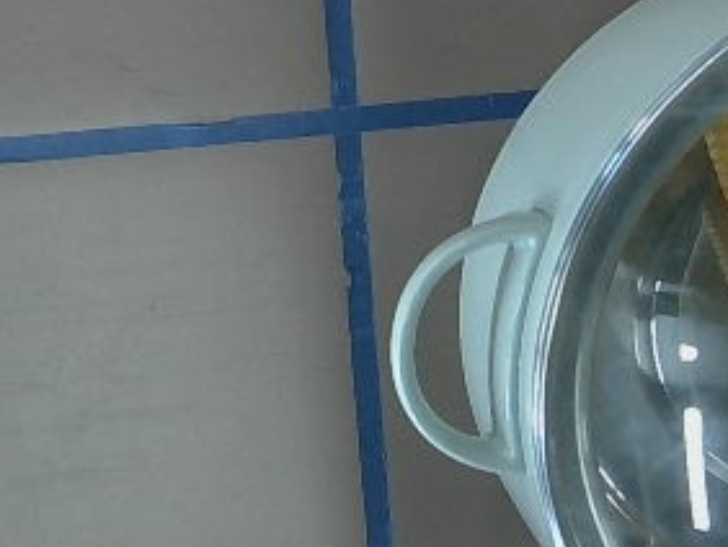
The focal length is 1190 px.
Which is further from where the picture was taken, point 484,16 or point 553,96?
point 484,16

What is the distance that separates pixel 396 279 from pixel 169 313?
0.09 m

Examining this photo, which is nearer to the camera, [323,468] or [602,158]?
[602,158]

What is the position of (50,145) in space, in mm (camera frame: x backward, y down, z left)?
(-436, -48, 117)

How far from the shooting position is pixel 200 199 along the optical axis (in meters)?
0.44

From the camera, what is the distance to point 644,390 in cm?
42.3

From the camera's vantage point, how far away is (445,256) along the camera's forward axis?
1.099 ft

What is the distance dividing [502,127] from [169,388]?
0.525 ft

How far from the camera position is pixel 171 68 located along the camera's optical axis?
0.43 m

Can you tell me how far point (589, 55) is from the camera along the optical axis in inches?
15.41

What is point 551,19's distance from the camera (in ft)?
1.44

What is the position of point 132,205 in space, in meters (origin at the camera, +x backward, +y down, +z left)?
(-0.443, -0.026, 0.087)

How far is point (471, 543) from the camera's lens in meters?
0.48

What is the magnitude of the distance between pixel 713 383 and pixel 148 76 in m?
0.23

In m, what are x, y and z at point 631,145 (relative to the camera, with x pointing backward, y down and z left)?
(-0.316, -0.033, -0.069)

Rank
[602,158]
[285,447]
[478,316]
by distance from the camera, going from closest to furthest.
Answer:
1. [602,158]
2. [478,316]
3. [285,447]

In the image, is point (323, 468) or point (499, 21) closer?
point (499, 21)

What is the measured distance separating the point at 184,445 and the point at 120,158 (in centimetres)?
11.4

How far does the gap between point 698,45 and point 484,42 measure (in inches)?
5.07

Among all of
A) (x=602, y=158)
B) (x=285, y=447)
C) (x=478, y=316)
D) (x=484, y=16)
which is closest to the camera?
(x=602, y=158)

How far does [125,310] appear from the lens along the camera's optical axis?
0.45 m

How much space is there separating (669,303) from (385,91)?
125 millimetres

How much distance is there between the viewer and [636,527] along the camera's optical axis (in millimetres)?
355
